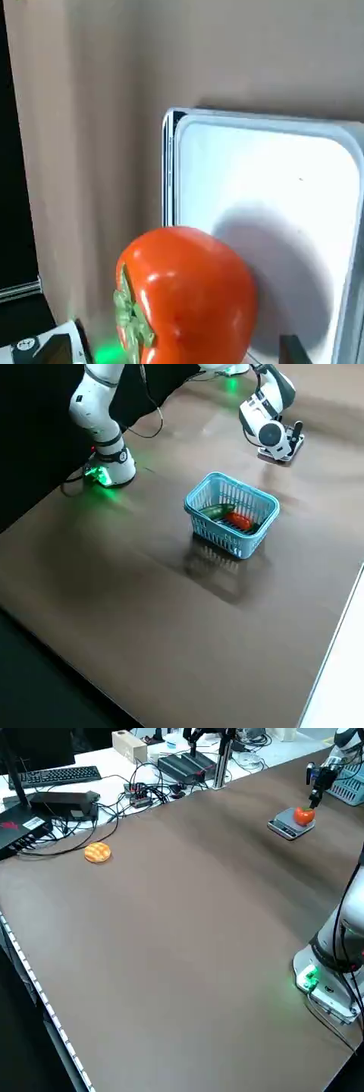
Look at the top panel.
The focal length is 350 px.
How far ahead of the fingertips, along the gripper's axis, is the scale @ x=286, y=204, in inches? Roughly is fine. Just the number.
1
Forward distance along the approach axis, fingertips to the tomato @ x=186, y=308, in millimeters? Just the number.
8
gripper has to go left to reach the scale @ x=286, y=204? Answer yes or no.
No.
